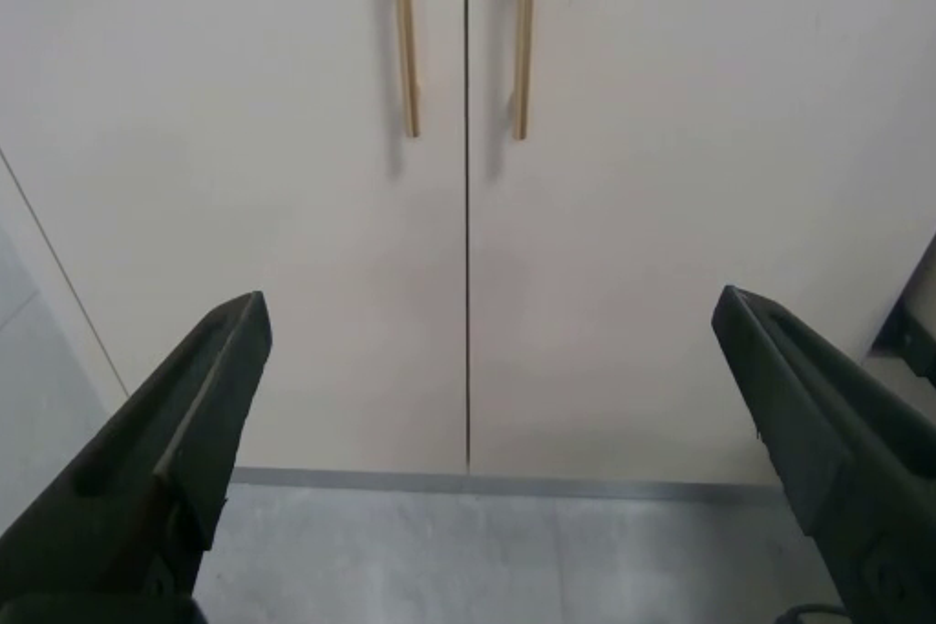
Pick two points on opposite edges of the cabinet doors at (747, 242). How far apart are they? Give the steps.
Real size: about 41.5 cm
Opposite edges: (470, 242), (929, 242)
Size in pixels = 929 - 470 = 459 px
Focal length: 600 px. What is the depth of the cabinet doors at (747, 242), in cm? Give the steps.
Distance from the camera = focal length * real size / size in pixels = 600 * 41.5 / 459 = 54.2 cm
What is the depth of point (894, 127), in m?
0.473
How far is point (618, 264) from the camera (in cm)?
57.4
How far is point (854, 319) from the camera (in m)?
0.597
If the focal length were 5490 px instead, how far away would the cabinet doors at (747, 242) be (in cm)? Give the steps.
Distance from the camera = focal length * real size / size in pixels = 5490 * 41.5 / 459 = 496.4 cm
